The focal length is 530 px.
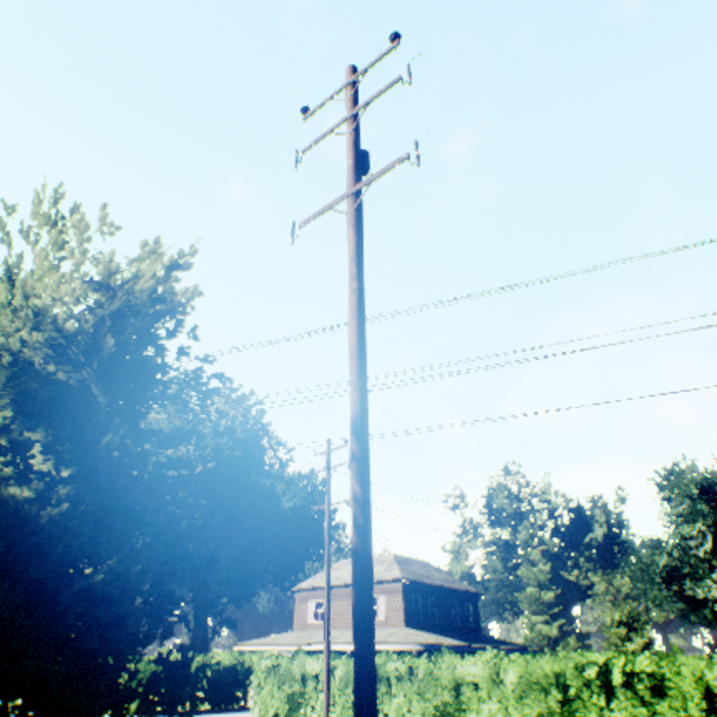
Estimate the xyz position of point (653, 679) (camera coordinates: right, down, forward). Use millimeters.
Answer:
(7975, 8842, 14579)

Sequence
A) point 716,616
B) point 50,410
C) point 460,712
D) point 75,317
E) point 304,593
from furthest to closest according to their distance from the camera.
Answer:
1. point 716,616
2. point 304,593
3. point 460,712
4. point 75,317
5. point 50,410

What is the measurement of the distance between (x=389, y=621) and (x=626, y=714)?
21.8 metres

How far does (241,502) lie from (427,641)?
3988 centimetres

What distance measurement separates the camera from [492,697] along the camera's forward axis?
17.1 m

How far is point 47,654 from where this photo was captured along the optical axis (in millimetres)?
3936

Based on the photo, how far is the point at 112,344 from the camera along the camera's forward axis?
429 cm

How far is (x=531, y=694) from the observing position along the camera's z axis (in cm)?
1641

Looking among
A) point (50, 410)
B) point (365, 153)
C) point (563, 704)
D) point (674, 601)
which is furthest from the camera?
point (674, 601)

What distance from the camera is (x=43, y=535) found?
149 inches

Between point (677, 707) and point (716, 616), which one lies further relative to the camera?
point (716, 616)

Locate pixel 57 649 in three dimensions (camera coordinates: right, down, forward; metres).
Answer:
(-2.65, 2.55, 4.28)

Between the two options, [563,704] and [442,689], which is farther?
[442,689]

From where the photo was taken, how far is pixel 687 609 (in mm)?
57412

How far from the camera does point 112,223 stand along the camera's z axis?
4.55m

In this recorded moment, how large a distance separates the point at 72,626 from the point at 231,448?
61706 mm

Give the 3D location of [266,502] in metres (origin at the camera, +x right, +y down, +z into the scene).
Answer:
(-11.13, 17.11, 60.84)

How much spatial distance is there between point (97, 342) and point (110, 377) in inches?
23.0

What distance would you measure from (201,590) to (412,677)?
54486 millimetres

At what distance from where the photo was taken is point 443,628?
36.8m

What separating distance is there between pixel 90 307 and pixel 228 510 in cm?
6216

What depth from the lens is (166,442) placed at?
5005 mm

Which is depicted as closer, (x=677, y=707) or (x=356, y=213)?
(x=356, y=213)
